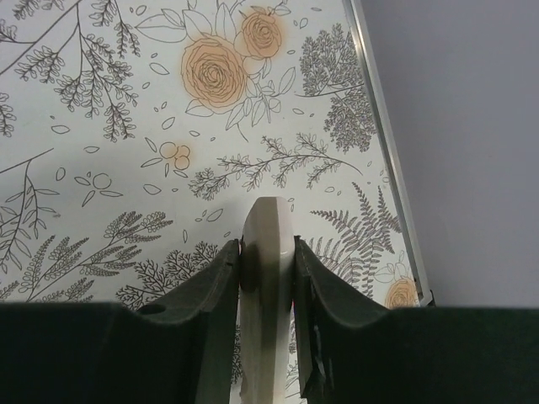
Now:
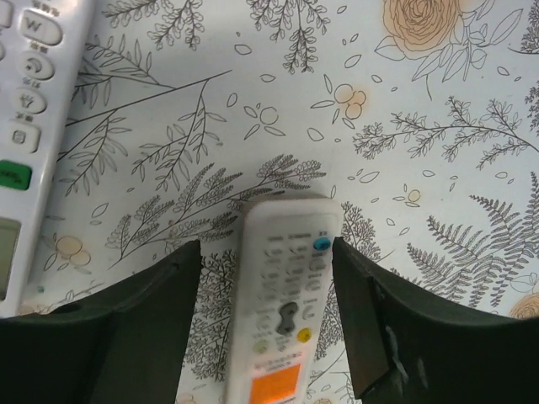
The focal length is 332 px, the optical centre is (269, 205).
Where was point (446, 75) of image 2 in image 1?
[253, 121]
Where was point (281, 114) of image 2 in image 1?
[114, 177]
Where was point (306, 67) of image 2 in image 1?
[127, 134]
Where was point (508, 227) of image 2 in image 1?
[352, 230]
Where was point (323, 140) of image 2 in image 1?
[161, 193]
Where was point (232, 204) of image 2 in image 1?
[84, 270]
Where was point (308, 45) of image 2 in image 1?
[123, 116]
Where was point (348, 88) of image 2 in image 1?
[171, 145]
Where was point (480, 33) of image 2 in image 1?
[269, 87]
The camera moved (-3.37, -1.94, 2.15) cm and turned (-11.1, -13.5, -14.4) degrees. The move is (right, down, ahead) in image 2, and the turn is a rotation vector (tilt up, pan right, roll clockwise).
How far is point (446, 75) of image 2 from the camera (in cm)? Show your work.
Match in image 1: (253, 121)
Lens distortion: small
Corrected for the turn = (253, 121) rotated by (11.1, 13.5, 14.4) degrees = (366, 54)
Parallax in x = 366 - 446 = -80 px
Pixels from centre = 366 - 269 = 97 px
Depth = (focal length * move right - pixels from centre * move ahead) / parallax = (332 * (-3.37) - 97 * 2.15) / (-80) = (-1118.84 - 208.55) / (-80) = -1327.39 / (-80) = 16.6 cm
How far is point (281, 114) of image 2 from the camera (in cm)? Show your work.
Match in image 1: (114, 177)
Lens distortion: small
Corrected for the turn = (114, 177) rotated by (11.1, 13.5, 14.4) degrees = (215, 88)
Parallax in x = 215 - 281 = -66 px
Pixels from centre = 215 - 269 = -54 px
Depth = (focal length * move right - pixels from centre * move ahead) / parallax = (332 * (-3.37) - (-54) * 2.15) / (-66) = (-1118.84 - (-116.1)) / (-66) = -1002.74 / (-66) = 15.2 cm
